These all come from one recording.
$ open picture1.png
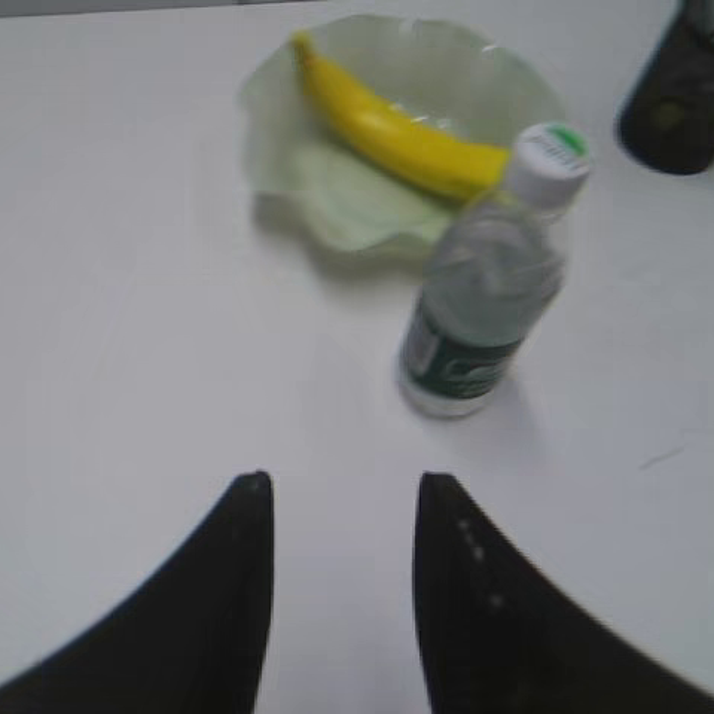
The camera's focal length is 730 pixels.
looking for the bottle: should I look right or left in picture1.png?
right
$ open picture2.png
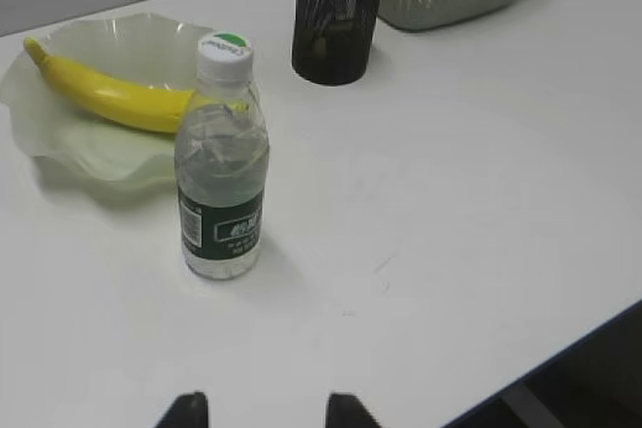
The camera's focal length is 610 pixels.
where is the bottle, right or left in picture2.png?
left
